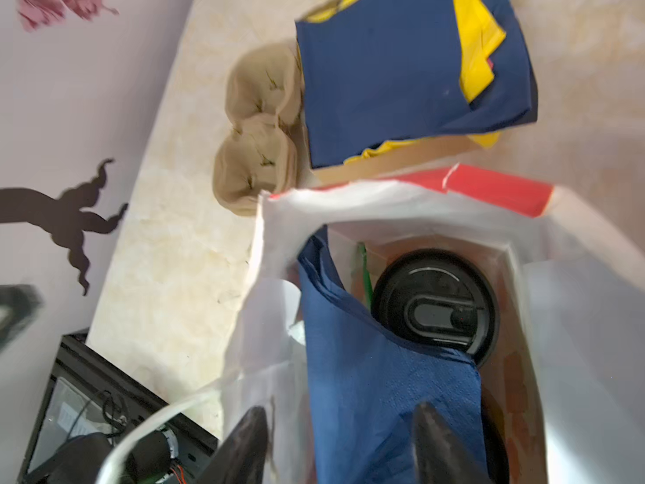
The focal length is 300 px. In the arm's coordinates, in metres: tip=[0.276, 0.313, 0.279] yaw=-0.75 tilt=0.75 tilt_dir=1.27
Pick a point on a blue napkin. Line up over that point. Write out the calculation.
Blue napkin: pixel (367, 365)
Where the gripper would land: (422, 343)
Error right in the image: about -0.007 m
Error up in the image: about 0.006 m, ignoring height (the point only appears below the landing spot because of the viewpoint)
Image right, in the arm's axes = (cos(yaw), sin(yaw)) = (cos(-0.75), sin(-0.75)) = (0.732, -0.682)
Image up, in the arm's axes = (-sin(yaw), cos(yaw)) = (0.682, 0.732)
Move = error right * image right + error up * image up = -0.007 * (0.732, -0.682) + 0.006 * (0.682, 0.732) = (-0.001, 0.009) m
New position = tip + move = (0.276, 0.313) + (-0.001, 0.009) = (0.275, 0.322) m
Distance to move = sqrt((-0.001)^2 + 0.009^2) = 0.009 m
Already lined up (within 0.02 m)? 0.009 < 0.02, so yes
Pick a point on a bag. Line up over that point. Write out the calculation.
Bag: pixel (613, 342)
Where the gripper would land: (422, 343)
Error right in the image: about 0.086 m
Error up in the image: about 0.022 m
Image right, in the arm's axes = (cos(yaw), sin(yaw)) = (cos(-0.75), sin(-0.75)) = (0.732, -0.682)
Image up, in the arm's axes = (-sin(yaw), cos(yaw)) = (0.682, 0.732)
Move = error right * image right + error up * image up = 0.086 * (0.732, -0.682) + 0.022 * (0.682, 0.732) = (0.078, -0.043) m
New position = tip + move = (0.276, 0.313) + (0.078, -0.043) = (0.354, 0.270) m
Distance to move = sqrt(0.078^2 + (-0.043)^2) = 0.089 m
Already lined up (within 0.02 m)? 0.089 >= 0.02, so no
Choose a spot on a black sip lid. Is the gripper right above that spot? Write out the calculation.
Black sip lid: pixel (435, 306)
Where the gripper would land: (422, 343)
Error right in the image: about 0.025 m
Error up in the image: about 0.036 m
Image right, in the arm's axes = (cos(yaw), sin(yaw)) = (cos(-0.75), sin(-0.75)) = (0.732, -0.682)
Image up, in the arm's axes = (-sin(yaw), cos(yaw)) = (0.682, 0.732)
Move = error right * image right + error up * image up = 0.025 * (0.732, -0.682) + 0.036 * (0.682, 0.732) = (0.043, 0.009) m
New position = tip + move = (0.276, 0.313) + (0.043, 0.009) = (0.319, 0.322) m
Distance to move = sqrt(0.043^2 + 0.009^2) = 0.044 m
Lined up (within 0.02 m)? 0.044 >= 0.02, so no
